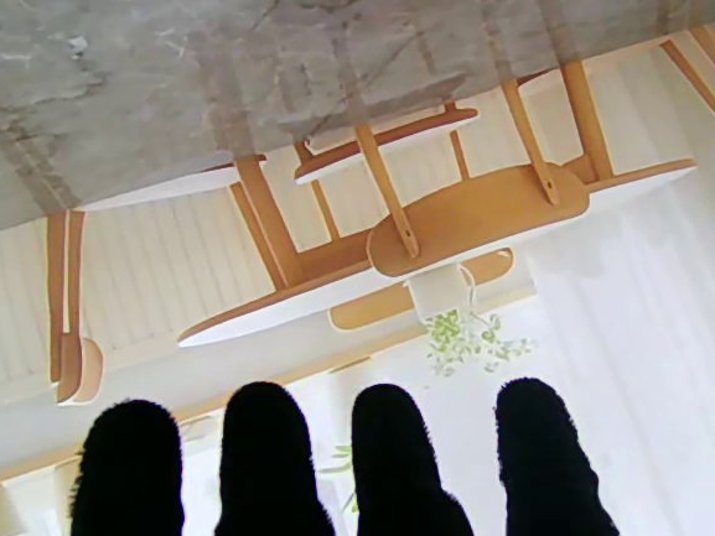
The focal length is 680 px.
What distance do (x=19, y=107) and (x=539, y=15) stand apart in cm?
28.1

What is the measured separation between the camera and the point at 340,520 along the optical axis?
48.3 centimetres

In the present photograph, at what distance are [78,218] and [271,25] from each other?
0.949 ft

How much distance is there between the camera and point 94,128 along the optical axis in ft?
1.268

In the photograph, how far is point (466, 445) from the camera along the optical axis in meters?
0.479

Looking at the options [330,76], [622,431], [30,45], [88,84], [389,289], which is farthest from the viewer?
[389,289]

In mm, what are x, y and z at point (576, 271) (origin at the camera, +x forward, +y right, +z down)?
(499, 168, 3)

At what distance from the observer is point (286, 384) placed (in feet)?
1.688

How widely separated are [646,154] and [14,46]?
431 millimetres

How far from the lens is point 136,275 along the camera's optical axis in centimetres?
53.7

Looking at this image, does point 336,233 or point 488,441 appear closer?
point 488,441

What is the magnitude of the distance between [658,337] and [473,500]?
0.182 metres

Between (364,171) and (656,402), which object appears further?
(364,171)

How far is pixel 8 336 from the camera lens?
0.524 meters

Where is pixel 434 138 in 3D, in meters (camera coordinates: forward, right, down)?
(0.548, 0.064, -0.105)

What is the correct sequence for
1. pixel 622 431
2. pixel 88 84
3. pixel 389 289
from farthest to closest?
1. pixel 389 289
2. pixel 622 431
3. pixel 88 84

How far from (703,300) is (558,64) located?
22.1 centimetres

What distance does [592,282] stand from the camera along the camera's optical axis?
495 millimetres

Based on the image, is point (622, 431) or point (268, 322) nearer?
point (622, 431)

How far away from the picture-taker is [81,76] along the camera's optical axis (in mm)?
318

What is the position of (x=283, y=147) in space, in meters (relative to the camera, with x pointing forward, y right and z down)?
(0.554, -0.055, -0.094)

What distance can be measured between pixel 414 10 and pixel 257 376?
0.955ft

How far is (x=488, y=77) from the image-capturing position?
1.660 ft
